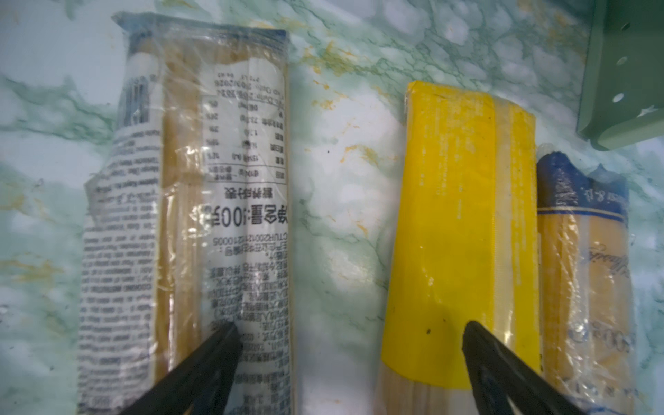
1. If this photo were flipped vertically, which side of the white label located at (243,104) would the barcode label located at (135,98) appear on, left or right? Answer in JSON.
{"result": "left"}
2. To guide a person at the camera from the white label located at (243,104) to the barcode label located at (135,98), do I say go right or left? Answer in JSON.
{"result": "left"}
